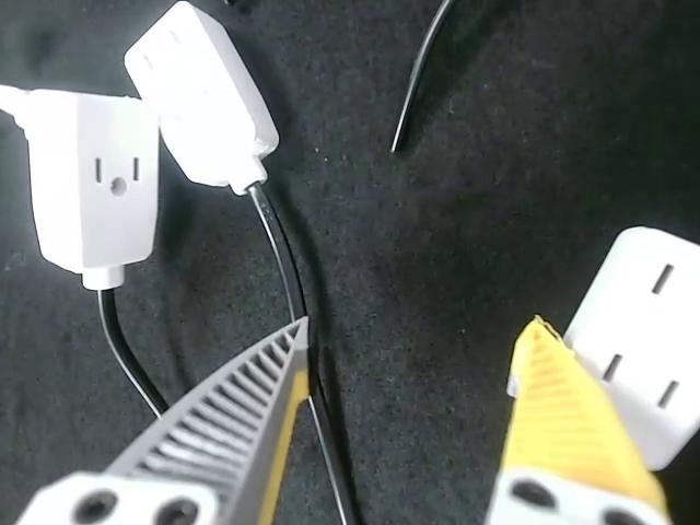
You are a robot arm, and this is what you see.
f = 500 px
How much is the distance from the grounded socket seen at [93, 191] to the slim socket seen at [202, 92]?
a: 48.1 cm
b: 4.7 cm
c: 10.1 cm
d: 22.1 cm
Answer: b
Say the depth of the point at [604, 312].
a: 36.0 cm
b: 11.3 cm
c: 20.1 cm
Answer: b
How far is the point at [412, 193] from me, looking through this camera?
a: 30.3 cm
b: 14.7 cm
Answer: b
